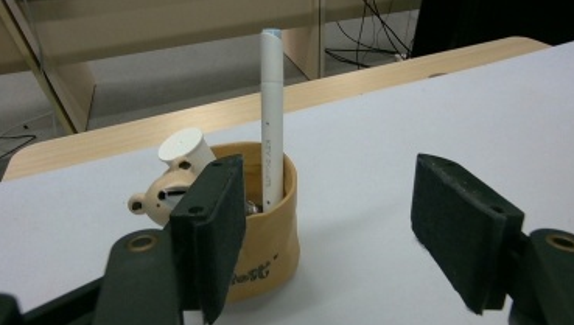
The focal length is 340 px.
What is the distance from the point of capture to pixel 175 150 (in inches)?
7.18

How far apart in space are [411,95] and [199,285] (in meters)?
0.386

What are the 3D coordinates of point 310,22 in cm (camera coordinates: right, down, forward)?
(11.3, -66.8, 159.3)

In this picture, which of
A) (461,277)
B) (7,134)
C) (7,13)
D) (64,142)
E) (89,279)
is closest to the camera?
(461,277)

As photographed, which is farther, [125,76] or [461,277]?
[125,76]

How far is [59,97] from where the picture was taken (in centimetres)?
151.1

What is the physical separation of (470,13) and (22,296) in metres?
1.448

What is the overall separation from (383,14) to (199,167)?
171.8 centimetres

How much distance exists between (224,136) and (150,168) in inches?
3.19

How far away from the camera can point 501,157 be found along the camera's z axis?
31.3cm

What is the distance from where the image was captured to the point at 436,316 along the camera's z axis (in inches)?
8.10

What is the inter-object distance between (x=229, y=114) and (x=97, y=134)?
6.21 inches

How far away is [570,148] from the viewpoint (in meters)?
0.317

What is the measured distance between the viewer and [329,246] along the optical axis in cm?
24.9

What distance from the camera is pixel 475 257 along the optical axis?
2.91 inches

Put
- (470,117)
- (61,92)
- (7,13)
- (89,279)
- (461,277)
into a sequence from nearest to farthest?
(461,277), (89,279), (470,117), (7,13), (61,92)

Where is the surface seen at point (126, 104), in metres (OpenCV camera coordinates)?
(-0.854, -0.308, 1.829)

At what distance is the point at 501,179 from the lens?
292 millimetres

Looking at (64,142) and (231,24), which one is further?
(231,24)

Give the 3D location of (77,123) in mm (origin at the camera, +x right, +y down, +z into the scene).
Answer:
(-987, -184, 1620)

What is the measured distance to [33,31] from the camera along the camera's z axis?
1.336 meters

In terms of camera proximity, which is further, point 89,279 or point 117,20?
point 117,20

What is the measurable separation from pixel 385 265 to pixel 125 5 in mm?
1509
